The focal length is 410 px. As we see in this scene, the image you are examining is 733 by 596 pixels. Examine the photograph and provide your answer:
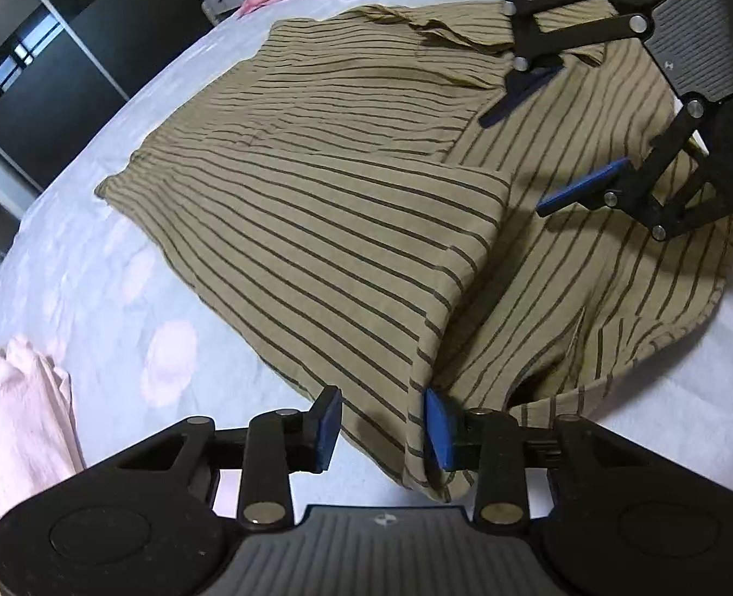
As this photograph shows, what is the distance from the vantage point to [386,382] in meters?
0.174

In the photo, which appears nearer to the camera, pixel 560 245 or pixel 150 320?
pixel 560 245

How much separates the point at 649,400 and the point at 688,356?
31 mm

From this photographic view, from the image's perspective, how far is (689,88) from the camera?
103mm

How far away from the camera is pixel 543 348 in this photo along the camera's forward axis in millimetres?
169

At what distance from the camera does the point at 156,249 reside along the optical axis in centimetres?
39.3

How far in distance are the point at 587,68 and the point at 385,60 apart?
0.212 metres

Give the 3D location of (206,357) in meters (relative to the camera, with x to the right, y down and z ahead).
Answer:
(-0.113, 0.042, 0.271)

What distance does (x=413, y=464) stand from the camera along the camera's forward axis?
0.144 m

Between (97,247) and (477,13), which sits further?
(97,247)

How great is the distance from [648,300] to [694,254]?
0.040 m

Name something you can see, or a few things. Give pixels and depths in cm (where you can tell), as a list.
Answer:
- dark wardrobe (30, 45)
- pale blue bedsheet (110, 289): 40.2 cm
- pink garment (24, 414)

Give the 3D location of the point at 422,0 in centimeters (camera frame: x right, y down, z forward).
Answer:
(7.9, -45.2, 49.2)

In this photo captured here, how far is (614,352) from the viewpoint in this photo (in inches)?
6.21

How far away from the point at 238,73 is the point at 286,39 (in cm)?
9.1

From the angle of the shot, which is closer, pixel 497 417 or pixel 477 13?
pixel 497 417

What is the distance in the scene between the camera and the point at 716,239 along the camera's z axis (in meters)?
0.154

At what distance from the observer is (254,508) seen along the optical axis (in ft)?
0.202
